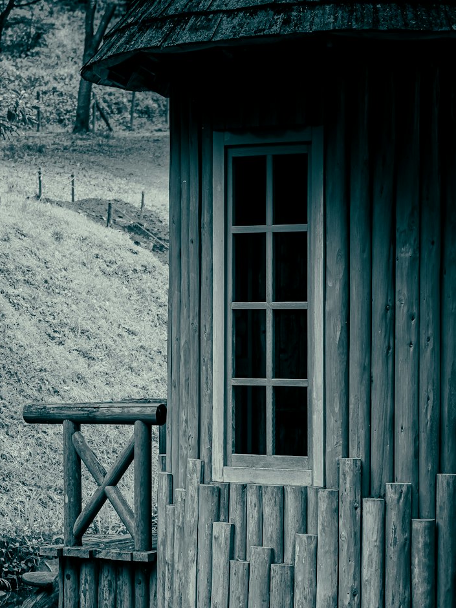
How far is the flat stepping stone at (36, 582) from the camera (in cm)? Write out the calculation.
Edges: (21, 576), (54, 581)
Real span: about 24.6 cm
Apparent span = sqrt((54 - 21)^2 + (581 - 576)^2) = 33 px
Focal length: about 1210 px
Depth = focal length * real span / apparent span = 1210 * 24.6 / 33 = 902.0 cm
